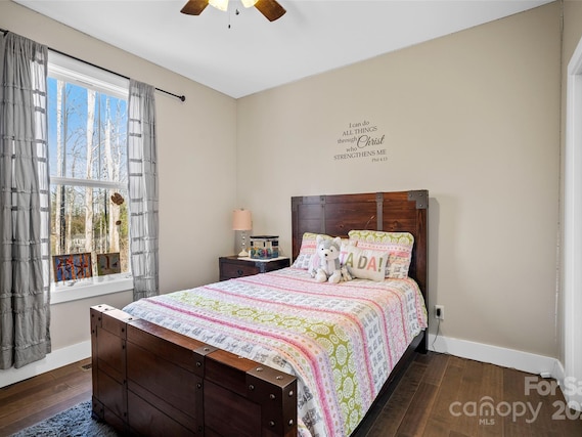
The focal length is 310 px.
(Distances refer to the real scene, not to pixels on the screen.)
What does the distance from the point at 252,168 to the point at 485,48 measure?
2718mm

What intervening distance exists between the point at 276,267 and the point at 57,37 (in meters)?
2.76

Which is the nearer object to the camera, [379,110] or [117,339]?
[117,339]

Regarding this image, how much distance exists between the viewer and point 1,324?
2.24m

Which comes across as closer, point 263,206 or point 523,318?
point 523,318

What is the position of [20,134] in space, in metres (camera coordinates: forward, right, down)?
(2.30, -1.91, -0.60)

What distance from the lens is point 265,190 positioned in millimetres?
3958

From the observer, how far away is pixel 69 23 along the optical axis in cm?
260

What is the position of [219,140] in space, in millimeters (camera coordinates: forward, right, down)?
(3997, -898, -980)

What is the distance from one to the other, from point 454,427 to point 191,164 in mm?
3329

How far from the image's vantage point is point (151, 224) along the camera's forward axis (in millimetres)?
3119

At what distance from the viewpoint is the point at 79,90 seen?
2823 mm

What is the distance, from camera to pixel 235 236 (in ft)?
13.8

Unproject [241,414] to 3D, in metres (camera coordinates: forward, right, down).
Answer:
(1.13, -0.17, 0.70)

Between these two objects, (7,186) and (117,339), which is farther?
(7,186)

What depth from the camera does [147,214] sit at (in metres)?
3.10

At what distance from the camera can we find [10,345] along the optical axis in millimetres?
2262

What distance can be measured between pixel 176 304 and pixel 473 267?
90.8 inches

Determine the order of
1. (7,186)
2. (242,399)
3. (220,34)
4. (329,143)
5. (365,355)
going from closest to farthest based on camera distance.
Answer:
(242,399)
(365,355)
(7,186)
(220,34)
(329,143)

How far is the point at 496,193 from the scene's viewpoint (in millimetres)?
2456

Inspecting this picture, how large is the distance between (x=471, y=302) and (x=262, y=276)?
1777mm

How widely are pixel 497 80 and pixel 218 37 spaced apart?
2377mm

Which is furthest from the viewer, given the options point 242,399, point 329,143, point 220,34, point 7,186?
point 329,143
